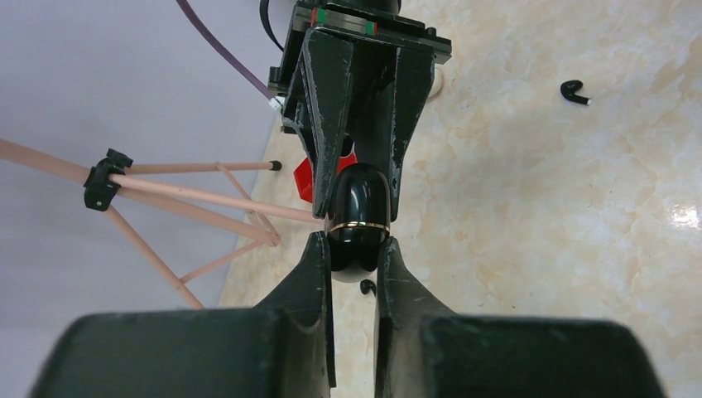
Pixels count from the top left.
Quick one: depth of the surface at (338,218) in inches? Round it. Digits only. 5
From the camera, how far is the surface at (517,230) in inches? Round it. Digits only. 13
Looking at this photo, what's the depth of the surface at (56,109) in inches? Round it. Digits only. 21
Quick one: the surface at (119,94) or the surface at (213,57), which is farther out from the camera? surface at (213,57)
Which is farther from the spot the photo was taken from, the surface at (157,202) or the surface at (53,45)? surface at (53,45)
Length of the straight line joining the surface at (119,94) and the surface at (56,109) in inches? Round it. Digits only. 4
